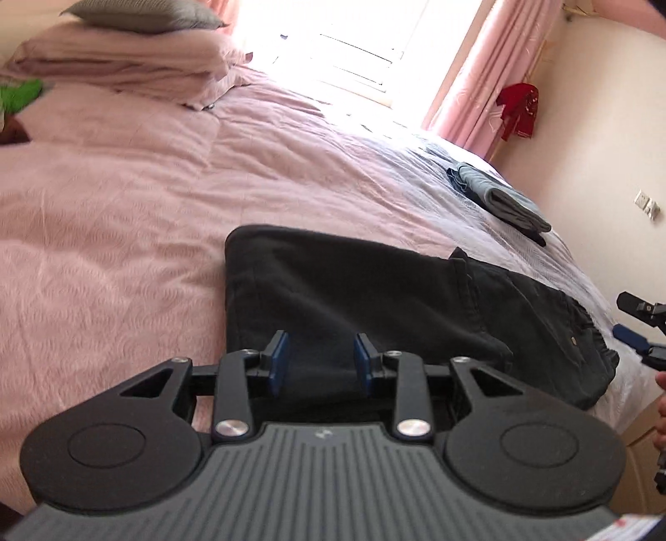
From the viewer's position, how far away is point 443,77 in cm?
179.6

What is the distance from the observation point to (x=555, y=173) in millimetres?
1654

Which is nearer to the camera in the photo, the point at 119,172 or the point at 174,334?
the point at 174,334

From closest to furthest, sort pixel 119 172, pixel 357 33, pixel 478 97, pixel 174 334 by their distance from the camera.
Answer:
pixel 174 334, pixel 119 172, pixel 478 97, pixel 357 33

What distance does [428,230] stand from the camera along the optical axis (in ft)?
1.585

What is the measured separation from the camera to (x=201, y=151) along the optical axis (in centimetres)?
43.9

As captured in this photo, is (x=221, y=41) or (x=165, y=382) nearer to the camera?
(x=165, y=382)

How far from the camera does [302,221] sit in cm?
36.0

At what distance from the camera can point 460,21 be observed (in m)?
1.595

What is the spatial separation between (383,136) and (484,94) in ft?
4.542

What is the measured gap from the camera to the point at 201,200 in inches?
12.87

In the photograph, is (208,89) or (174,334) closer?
(174,334)

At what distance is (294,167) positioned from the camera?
1.660 ft

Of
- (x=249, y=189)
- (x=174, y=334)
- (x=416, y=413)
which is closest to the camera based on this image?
(x=416, y=413)

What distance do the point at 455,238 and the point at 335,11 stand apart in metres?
2.606

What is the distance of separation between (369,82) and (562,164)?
1.793 m

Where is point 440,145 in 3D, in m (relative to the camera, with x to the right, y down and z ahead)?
(0.505, -0.526, 1.215)

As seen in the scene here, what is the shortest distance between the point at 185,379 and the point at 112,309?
0.440 ft

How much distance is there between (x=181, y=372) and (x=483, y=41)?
7.856 feet

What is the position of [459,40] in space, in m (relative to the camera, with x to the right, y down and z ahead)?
(0.970, -1.626, 1.627)

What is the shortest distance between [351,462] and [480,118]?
7.833 feet

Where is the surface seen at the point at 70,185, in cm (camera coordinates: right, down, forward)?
(-26.4, -8.4, 23.5)

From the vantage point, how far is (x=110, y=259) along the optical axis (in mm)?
203
